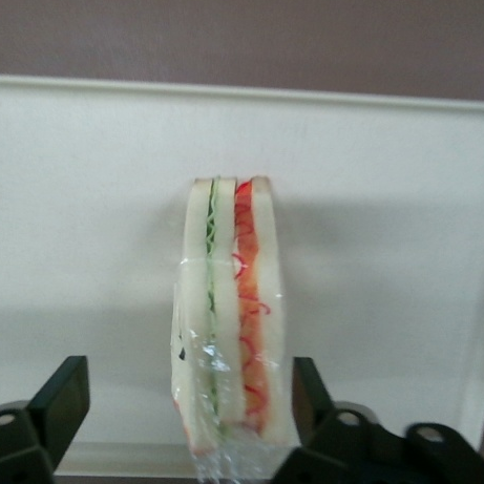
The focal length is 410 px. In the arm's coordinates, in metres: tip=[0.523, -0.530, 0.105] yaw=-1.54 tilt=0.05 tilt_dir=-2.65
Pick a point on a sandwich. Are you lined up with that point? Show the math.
Sandwich: pixel (232, 328)
Where the gripper would land: (195, 335)
Gap right in the picture ≈ 0.017 m
Gap up in the picture ≈ 0.002 m
Picture right, in the arm's axes = (cos(yaw), sin(yaw)) = (cos(-1.54), sin(-1.54)) = (0.031, -1.000)
Picture up, in the arm's axes = (-sin(yaw), cos(yaw)) = (1.000, 0.031)
Move = gap right × picture right + gap up × picture up = 0.017 × (0.031, -1.000) + 0.002 × (1.000, 0.031) = (0.003, -0.017) m
New position = tip + move = (0.523, -0.530) + (0.003, -0.017) = (0.526, -0.547) m
Length of the move = √(0.003² + (-0.017)²) = 0.017 m
Lined up (within 0.02 m)? 0.017 < 0.02, so yes
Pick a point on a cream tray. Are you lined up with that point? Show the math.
Cream tray: pixel (21, 190)
Where the gripper would land: (195, 335)
Gap right in the picture ≈ -0.107 m
Gap up in the picture ≈ 0.062 m
Picture right, in the arm's axes = (cos(yaw), sin(yaw)) = (cos(-1.54), sin(-1.54)) = (0.031, -1.000)
Picture up, in the arm's axes = (-sin(yaw), cos(yaw)) = (1.000, 0.031)
Move = gap right × picture right + gap up × picture up = -0.107 × (0.031, -1.000) + 0.062 × (1.000, 0.031) = (0.059, 0.109) m
New position = tip + move = (0.523, -0.530) + (0.059, 0.109) = (0.582, -0.421) m
Length of the move = √(0.059² + 0.109²) = 0.124 m
Lined up (within 0.02 m)? 0.124 ≥ 0.02, so no
